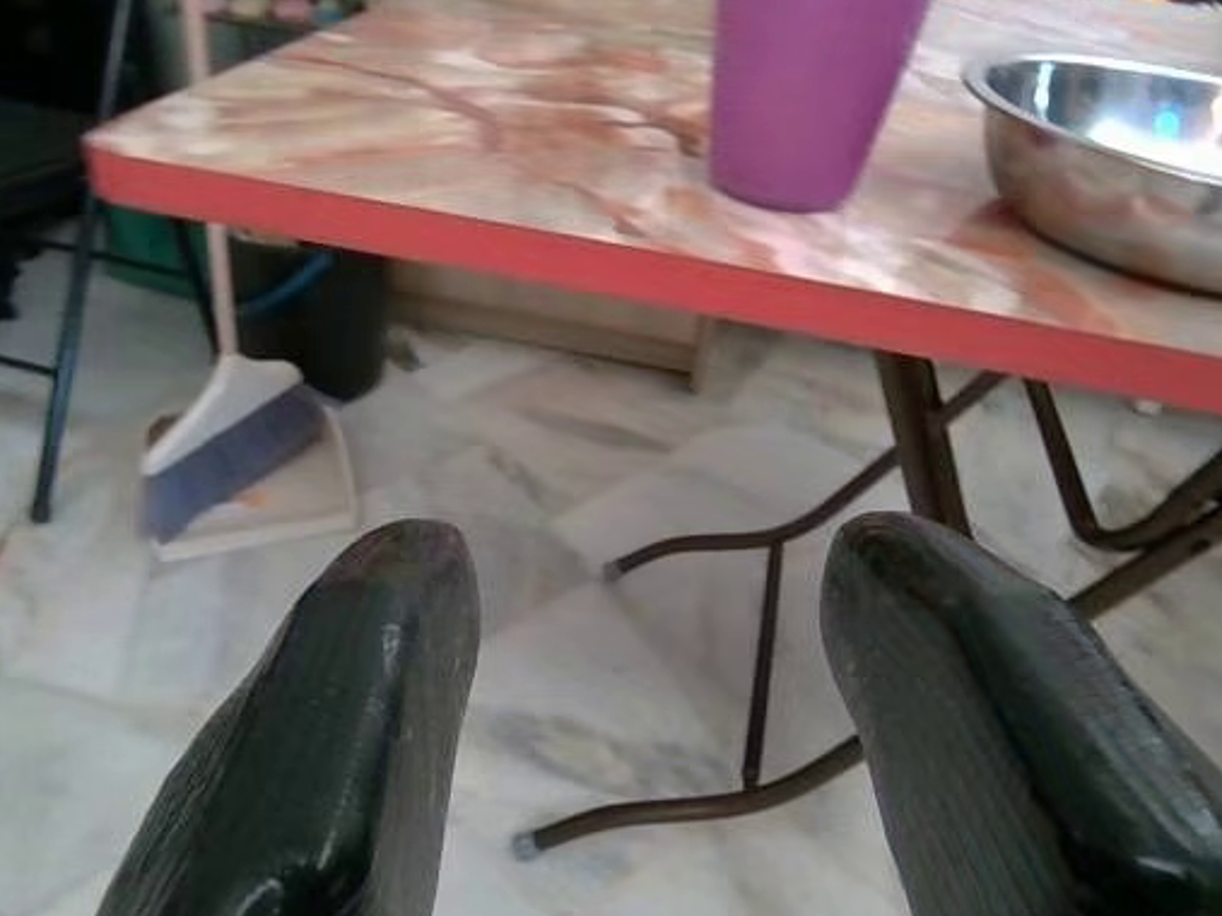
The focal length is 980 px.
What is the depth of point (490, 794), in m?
1.02
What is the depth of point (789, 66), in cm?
32.1
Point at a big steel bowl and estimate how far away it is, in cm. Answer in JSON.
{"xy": [1196, 181], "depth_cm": 29.6}
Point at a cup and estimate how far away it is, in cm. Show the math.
Position in the image: (823, 8)
Edge pixels: (714, 62), (897, 77)
Size in pixels = √((897 − 714)² + (77 − 62)²) = 184 px
Actual size ≈ 6.1 cm
Distance from the camera = focal length × actual size ÷ size in pixels = 980 × 6.1 ÷ 184 = 32.5 cm
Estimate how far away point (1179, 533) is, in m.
0.63
